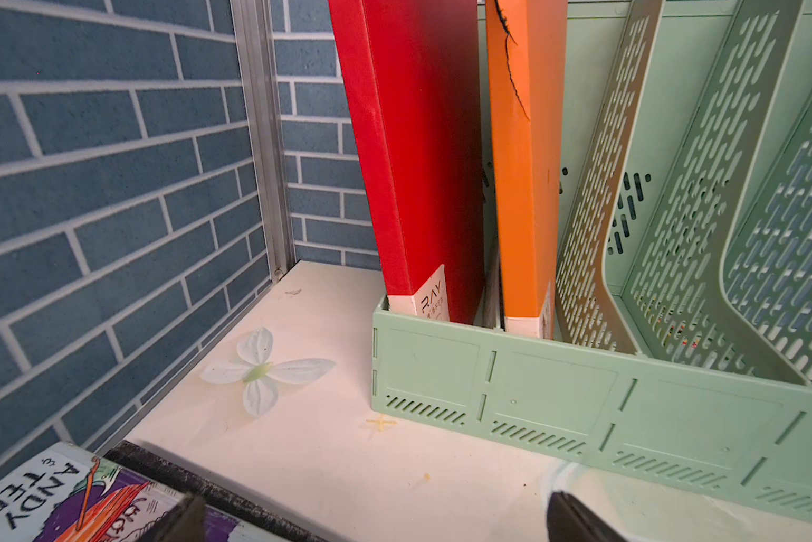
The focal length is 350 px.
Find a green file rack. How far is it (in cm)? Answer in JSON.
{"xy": [594, 416], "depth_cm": 22.7}
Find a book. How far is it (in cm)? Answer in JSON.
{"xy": [19, 532], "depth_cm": 16.8}
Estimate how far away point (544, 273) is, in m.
0.240
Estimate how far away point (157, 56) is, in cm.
31.7
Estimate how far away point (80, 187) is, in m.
0.269
